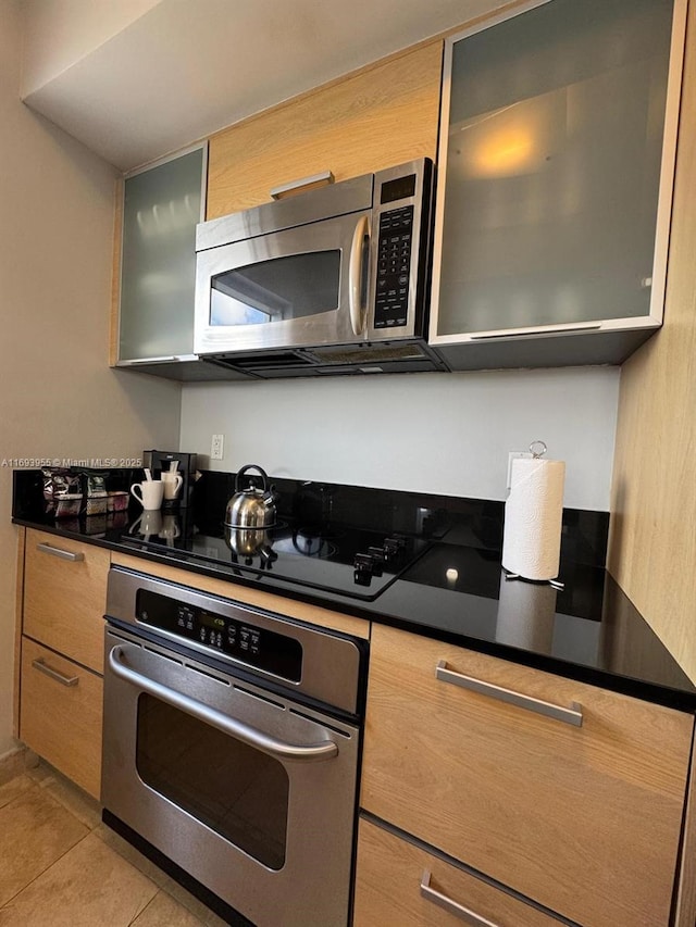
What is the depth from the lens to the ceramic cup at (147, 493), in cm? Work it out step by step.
Opposite edges: (131, 493), (163, 493)
Real size across the line of sight ≈ 12.9 cm
Apparent size = 163 − 131 = 32 px
Focal length ≈ 420 px
Depth = focal length × real size / apparent size = 420 × 12.9 / 32 = 169.3 cm
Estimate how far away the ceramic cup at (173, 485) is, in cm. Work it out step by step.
Opposite edges: (172, 471), (172, 500)
Real size across the line of sight ≈ 12.2 cm
Apparent size = 500 − 471 = 29 px
Depth = focal length × real size / apparent size = 420 × 12.2 / 29 = 176.7 cm
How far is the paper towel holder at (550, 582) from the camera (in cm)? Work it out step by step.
Opposite edges: (503, 573), (564, 585)
Real size across the line of sight ≈ 14.5 cm
Apparent size = √((564 − 503)² + (585 − 573)²) = 62 px
Depth = focal length × real size / apparent size = 420 × 14.5 / 62 = 98.2 cm
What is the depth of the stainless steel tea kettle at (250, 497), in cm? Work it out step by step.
Opposite edges: (250, 464), (250, 531)
Real size across the line of sight ≈ 22.3 cm
Apparent size = 531 − 464 = 67 px
Depth = focal length × real size / apparent size = 420 × 22.3 / 67 = 139.8 cm
